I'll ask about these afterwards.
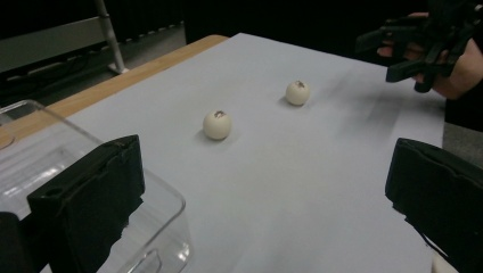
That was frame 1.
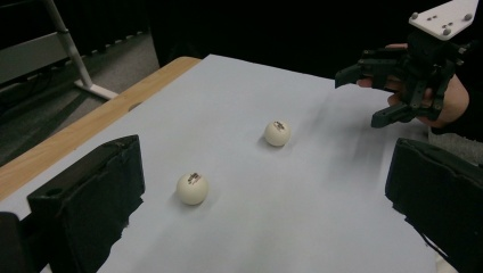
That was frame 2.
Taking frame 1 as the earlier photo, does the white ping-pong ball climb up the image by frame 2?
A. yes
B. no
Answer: B.
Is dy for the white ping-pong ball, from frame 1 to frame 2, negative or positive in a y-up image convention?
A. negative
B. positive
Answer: A.
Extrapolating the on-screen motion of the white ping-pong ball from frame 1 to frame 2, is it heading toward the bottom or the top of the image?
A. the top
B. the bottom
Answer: B.
